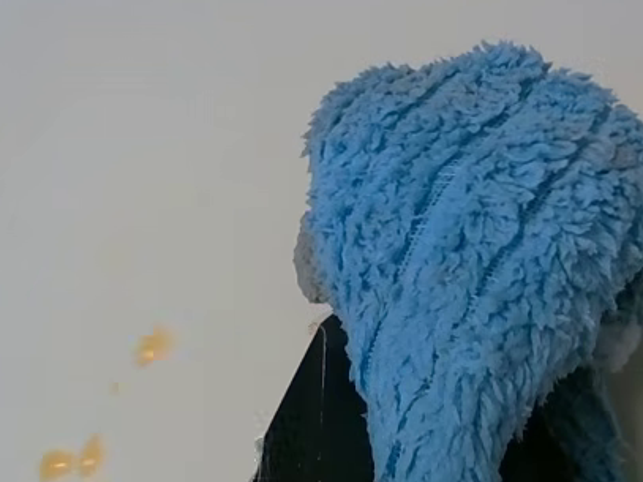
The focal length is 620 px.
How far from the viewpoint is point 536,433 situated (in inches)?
3.37

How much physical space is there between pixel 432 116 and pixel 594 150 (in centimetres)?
2.5

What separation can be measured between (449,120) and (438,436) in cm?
4.8

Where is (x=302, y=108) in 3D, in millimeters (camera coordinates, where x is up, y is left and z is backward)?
(42, 6, -204)

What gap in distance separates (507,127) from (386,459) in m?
0.052

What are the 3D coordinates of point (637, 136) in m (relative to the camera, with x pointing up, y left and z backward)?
(0.016, -0.048, -0.094)

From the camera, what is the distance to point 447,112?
3.86 inches

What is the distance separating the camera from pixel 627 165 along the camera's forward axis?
90mm

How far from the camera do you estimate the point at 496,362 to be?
0.077m

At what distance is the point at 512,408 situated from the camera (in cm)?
7.7

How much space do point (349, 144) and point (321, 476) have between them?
0.167 ft

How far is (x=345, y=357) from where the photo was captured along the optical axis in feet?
0.311

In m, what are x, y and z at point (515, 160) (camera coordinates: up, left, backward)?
(0.011, -0.028, -0.089)

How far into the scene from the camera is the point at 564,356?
82 mm

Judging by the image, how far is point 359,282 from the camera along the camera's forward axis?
0.293 feet

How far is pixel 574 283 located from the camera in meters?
0.082

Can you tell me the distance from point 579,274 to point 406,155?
30mm

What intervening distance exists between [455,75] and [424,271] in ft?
0.127
